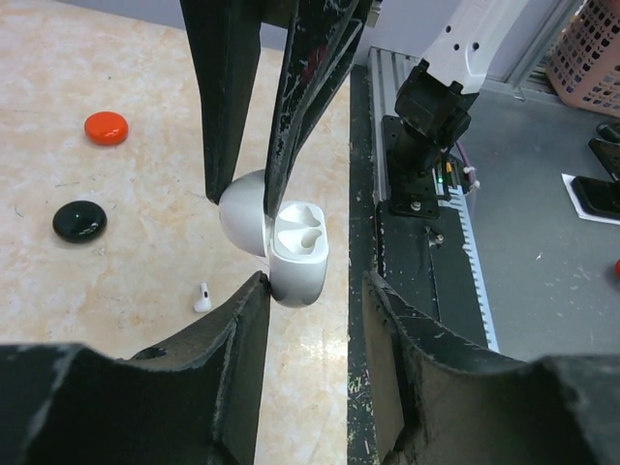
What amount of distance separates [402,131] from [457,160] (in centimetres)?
12.9

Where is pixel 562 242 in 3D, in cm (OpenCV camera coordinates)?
(34.5, 1.3, 52.3)

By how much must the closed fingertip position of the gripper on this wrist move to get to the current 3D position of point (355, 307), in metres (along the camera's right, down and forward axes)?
(0.044, 0.064, 0.274)

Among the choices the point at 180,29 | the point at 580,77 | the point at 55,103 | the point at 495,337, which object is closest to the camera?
the point at 495,337

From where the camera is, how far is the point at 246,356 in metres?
0.10

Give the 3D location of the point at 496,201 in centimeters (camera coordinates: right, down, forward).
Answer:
(26.4, -4.7, 54.8)

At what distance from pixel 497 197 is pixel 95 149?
1.799 feet

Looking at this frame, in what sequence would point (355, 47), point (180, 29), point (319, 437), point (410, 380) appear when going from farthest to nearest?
point (180, 29) → point (319, 437) → point (355, 47) → point (410, 380)

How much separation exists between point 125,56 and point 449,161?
52.1 centimetres

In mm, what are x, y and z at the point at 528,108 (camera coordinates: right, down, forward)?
(408, -239, 717)

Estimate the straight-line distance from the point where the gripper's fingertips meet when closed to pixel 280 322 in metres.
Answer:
0.25

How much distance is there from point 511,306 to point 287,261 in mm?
410

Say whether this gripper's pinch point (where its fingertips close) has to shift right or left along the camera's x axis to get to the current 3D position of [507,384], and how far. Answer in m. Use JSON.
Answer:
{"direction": "right", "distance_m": 0.019}

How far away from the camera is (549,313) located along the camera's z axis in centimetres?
45.1

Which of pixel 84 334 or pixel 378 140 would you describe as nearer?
pixel 84 334

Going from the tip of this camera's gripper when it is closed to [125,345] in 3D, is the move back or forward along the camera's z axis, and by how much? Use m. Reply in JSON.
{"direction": "forward", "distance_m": 0.193}

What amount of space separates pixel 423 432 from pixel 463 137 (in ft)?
2.07

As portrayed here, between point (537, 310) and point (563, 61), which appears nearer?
point (537, 310)

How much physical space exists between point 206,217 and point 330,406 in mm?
244

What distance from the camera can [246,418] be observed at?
0.10 m

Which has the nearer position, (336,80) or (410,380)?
(410,380)

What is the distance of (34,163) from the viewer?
43.3 cm

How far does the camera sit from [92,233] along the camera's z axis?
0.38 m

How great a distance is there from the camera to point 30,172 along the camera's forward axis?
42.4 cm

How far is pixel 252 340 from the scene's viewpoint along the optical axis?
0.339 feet

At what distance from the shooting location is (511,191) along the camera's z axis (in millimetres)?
566

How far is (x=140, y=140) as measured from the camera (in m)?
0.48
